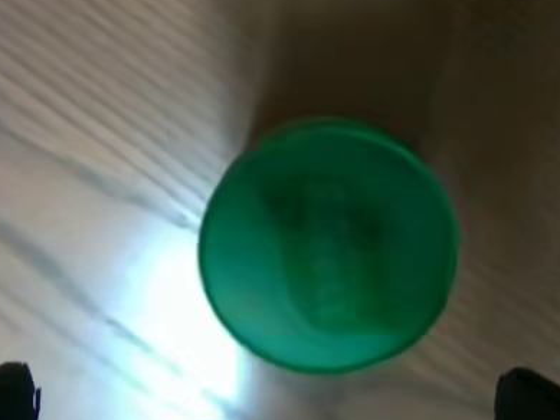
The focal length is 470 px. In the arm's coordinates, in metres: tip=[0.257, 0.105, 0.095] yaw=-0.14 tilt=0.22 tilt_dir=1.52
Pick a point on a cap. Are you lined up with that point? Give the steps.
Cap: pixel (328, 243)
Where the gripper would land: (265, 336)
Gap right in the image ≈ 0.015 m
Gap up in the image ≈ 0.025 m
Image right, in the arm's axes = (cos(yaw), sin(yaw)) = (cos(-0.14), sin(-0.14)) = (0.990, -0.140)
Image up, in the arm's axes = (-sin(yaw), cos(yaw)) = (0.140, 0.990)
Move = gap right · image right + gap up · image up = 0.015 · (0.990, -0.140) + 0.025 · (0.140, 0.990) = (0.018, 0.023) m
Goal = tip + move = (0.257, 0.105) + (0.018, 0.023) = (0.275, 0.128) m
Length of the move = √(0.018² + 0.023²) = 0.029 m
Lined up (within 0.02 m)? 0.029 ≥ 0.02, so no
